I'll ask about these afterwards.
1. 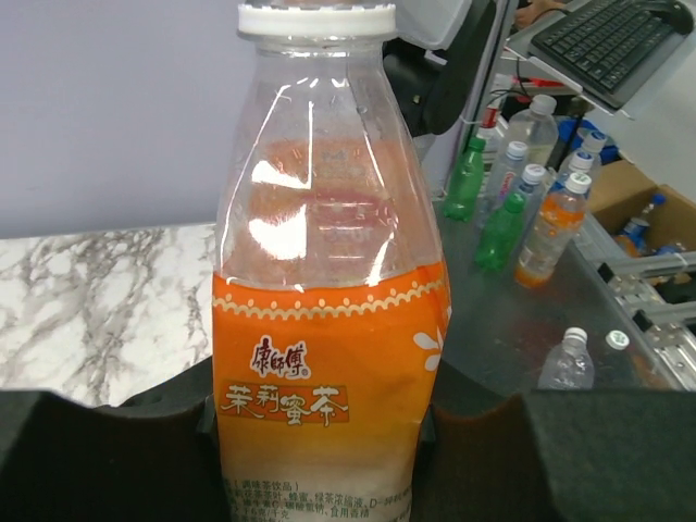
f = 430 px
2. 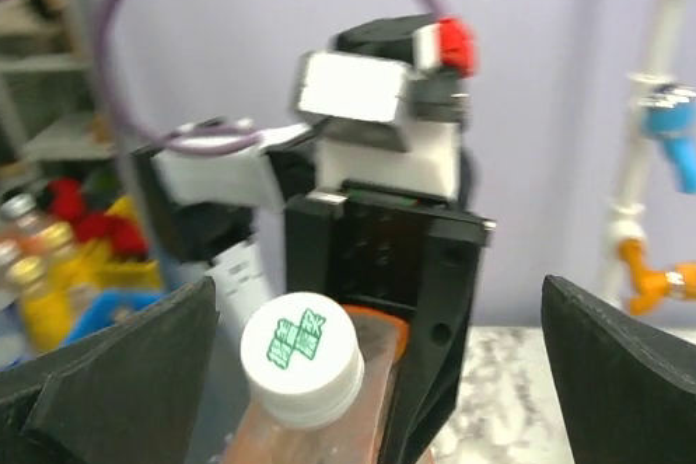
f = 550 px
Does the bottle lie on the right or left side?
left
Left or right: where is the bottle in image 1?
right
